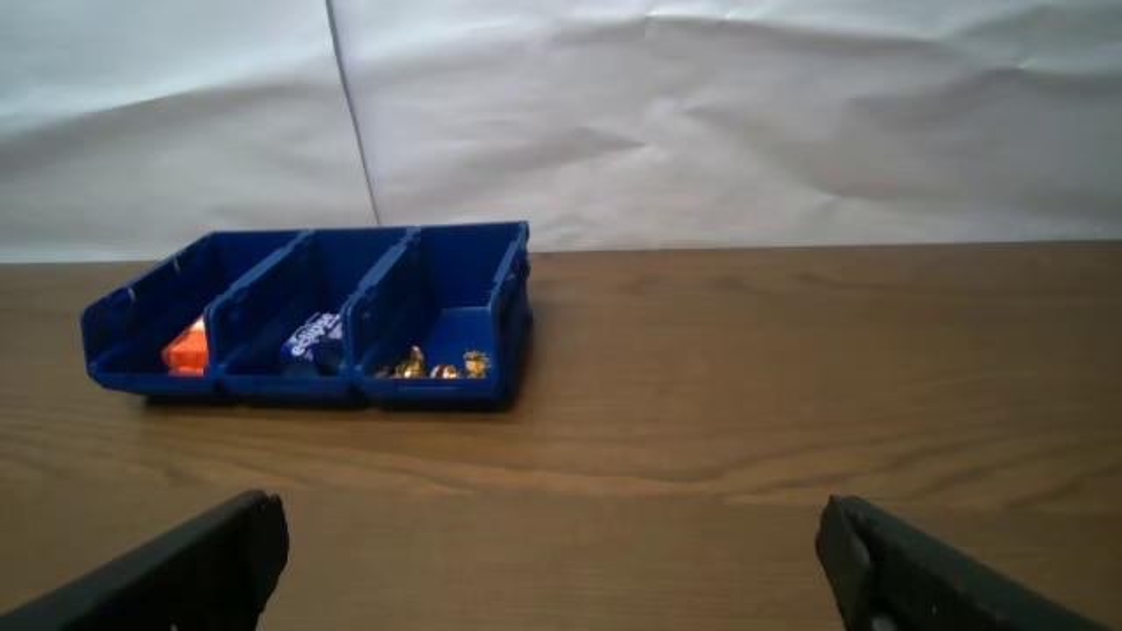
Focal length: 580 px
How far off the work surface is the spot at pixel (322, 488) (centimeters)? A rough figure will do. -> approximately 0 cm
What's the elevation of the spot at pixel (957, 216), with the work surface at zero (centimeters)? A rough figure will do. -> approximately 3 cm
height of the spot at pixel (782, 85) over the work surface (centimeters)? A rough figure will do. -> approximately 16 cm
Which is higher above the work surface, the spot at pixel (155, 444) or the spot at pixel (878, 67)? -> the spot at pixel (878, 67)
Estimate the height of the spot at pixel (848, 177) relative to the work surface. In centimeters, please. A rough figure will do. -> approximately 7 cm
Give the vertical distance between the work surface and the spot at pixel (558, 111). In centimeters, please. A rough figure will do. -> approximately 15 cm
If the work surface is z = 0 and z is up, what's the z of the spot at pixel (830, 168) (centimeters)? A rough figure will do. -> approximately 8 cm
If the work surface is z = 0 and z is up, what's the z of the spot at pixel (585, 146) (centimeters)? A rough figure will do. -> approximately 11 cm
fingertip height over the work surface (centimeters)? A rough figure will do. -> approximately 17 cm
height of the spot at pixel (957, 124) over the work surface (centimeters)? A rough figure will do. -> approximately 12 cm
